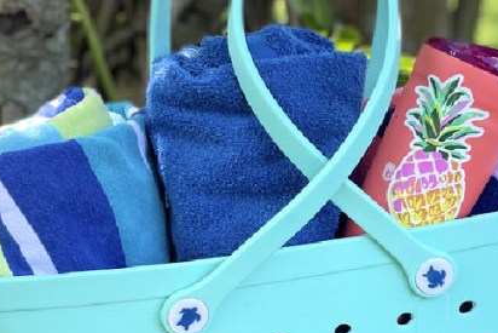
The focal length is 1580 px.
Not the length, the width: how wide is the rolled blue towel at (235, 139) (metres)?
It measures about 0.170 m.
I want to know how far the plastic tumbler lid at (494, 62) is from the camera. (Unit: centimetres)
I'd estimate 117.1 cm.
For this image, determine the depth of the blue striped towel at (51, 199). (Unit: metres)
Looks like 1.123 m.
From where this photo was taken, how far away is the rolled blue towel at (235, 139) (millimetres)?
I'd say 1154 mm.
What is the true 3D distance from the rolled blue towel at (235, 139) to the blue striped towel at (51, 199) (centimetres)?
That's roughly 14.2 cm.
